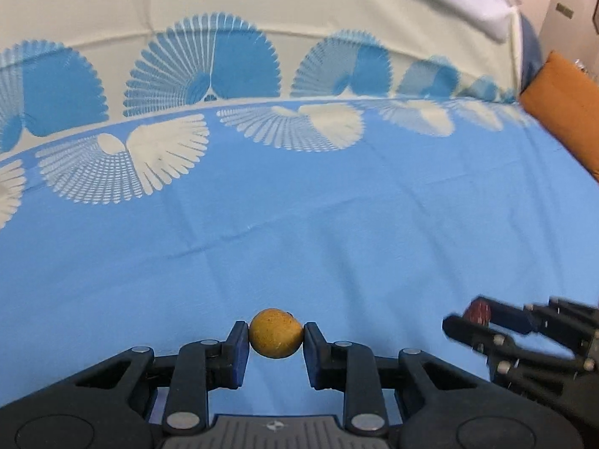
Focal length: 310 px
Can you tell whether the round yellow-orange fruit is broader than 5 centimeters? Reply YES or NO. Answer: NO
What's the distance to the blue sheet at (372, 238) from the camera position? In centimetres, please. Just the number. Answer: 37
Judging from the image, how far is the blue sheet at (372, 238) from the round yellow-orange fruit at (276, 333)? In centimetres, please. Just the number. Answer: 27
